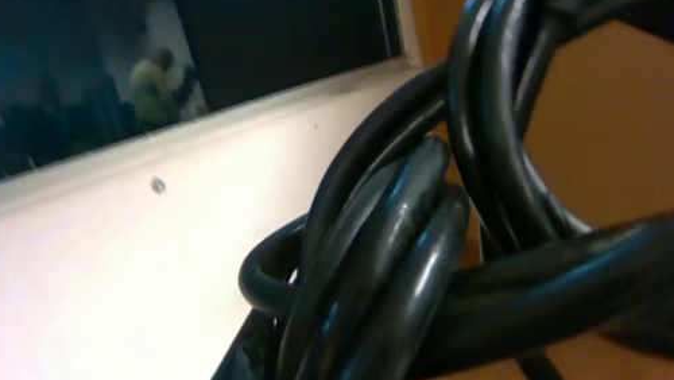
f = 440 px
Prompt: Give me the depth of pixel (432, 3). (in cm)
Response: 83.0 cm

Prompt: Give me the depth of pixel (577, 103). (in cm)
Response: 71.1 cm

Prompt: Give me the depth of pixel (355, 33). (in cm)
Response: 82.4 cm

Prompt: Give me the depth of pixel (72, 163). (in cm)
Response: 52.2 cm

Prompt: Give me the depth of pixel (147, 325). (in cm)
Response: 57.4 cm

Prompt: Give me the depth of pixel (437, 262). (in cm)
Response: 6.7 cm

